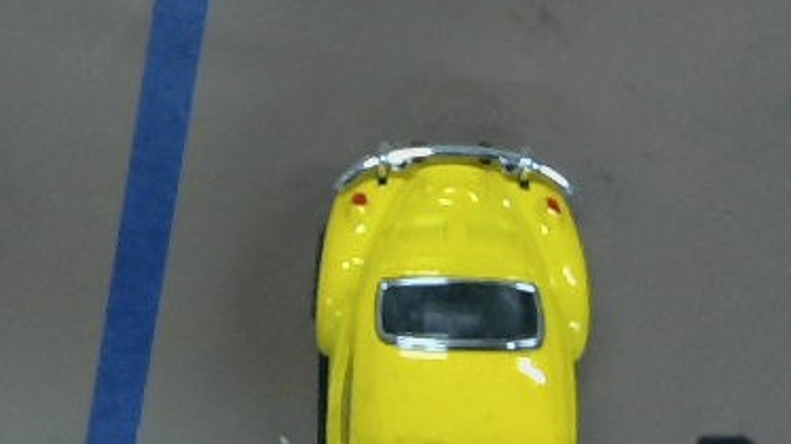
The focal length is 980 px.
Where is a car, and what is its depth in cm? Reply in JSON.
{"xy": [451, 301], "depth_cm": 15.6}
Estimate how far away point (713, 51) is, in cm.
17.8
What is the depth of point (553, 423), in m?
0.15
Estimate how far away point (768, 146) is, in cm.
17.9
